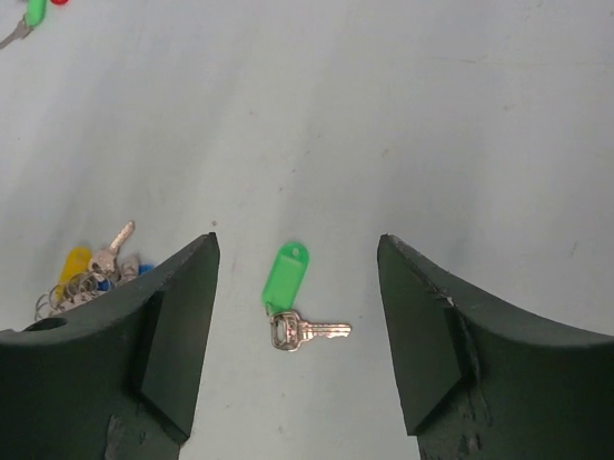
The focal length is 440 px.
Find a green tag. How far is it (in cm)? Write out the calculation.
Position in the image: (287, 273)
Opposite edges: (272, 313), (297, 243)
Apparent size = sqrt((297 - 272)^2 + (313 - 243)^2) = 74 px
Real size: about 4.9 cm
Depth = focal length * real size / apparent size = 440 * 4.9 / 74 = 29.1 cm
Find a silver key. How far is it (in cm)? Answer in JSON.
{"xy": [291, 331], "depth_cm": 27.7}
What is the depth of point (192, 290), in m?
0.115
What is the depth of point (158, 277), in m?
0.104
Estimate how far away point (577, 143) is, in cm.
24.2
